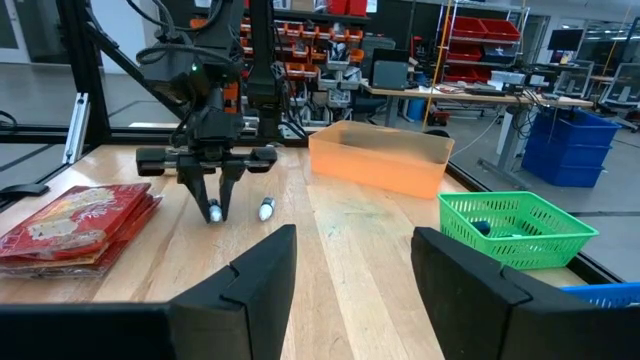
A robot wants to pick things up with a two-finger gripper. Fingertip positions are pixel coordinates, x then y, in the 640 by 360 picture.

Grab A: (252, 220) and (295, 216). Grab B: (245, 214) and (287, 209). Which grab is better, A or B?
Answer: B

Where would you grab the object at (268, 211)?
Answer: [[254, 211], [280, 213]]

